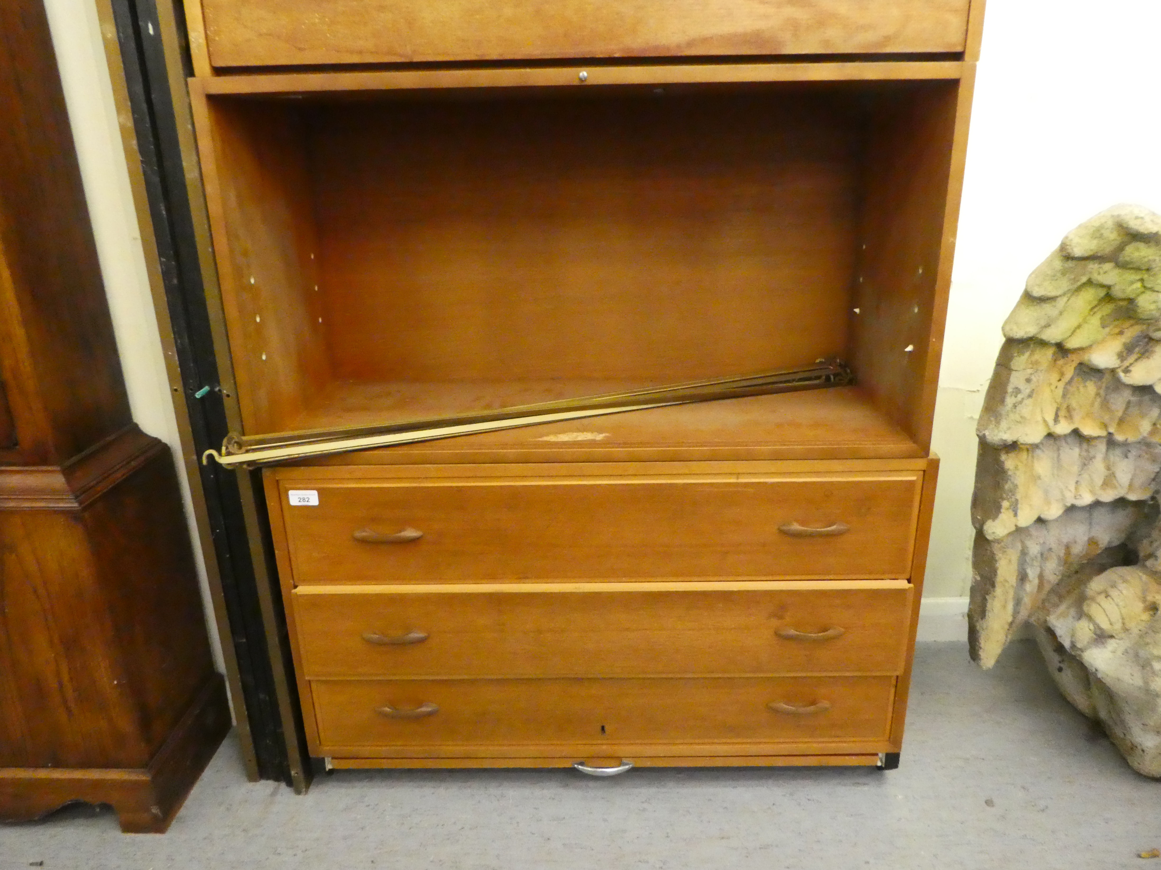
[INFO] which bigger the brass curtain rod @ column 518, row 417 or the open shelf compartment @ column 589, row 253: The open shelf compartment.
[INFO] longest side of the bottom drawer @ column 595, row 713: 0.78 m.
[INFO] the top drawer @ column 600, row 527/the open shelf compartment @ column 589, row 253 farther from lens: The open shelf compartment.
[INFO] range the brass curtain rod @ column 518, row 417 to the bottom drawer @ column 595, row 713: 0.42 m.
